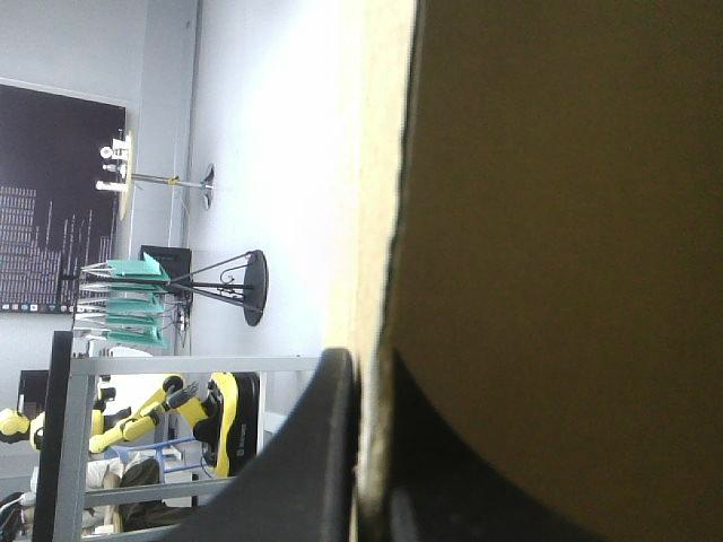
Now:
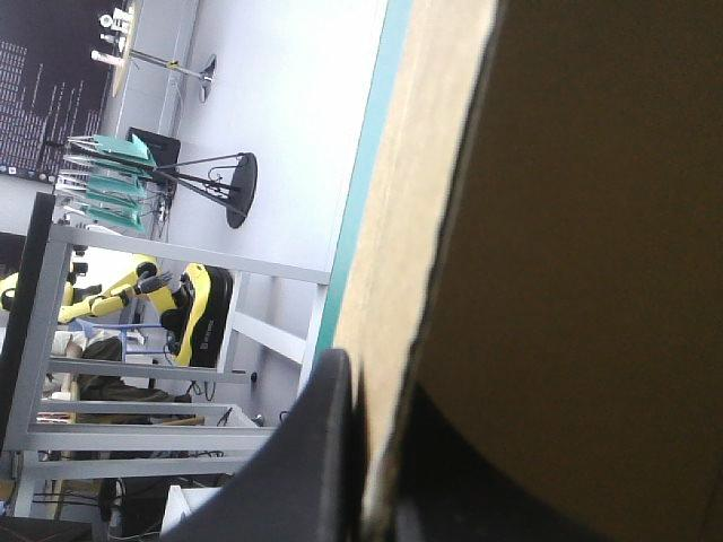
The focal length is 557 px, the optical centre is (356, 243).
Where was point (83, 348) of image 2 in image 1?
[120, 475]
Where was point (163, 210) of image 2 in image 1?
[183, 319]
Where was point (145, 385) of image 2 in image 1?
[188, 504]
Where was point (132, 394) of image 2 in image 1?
[176, 515]
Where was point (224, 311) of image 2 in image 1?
[254, 412]
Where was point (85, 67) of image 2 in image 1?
[92, 197]
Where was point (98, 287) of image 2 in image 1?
[128, 410]
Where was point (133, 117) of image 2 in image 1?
[144, 236]
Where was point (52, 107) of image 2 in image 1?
[65, 241]
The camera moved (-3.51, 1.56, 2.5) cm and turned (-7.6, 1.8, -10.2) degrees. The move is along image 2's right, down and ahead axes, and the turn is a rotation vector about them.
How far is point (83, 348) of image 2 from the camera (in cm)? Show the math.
Same point in image 1: (120, 475)
Lens distortion: small
Corrected for the turn = (120, 475) rotated by (7.6, -1.8, 10.2) degrees = (79, 351)
Parallax in x = 79 − 83 = -4 px, too small to triangulate
Estimated depth ≈ 348.2 cm
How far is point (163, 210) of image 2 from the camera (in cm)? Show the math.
Same point in image 1: (183, 319)
Lens distortion: small
Corrected for the turn = (183, 319) rotated by (7.6, -1.8, 10.2) degrees = (160, 212)
Parallax in x = 160 − 163 = -3 px, too small to triangulate
Estimated depth ≈ 487.5 cm
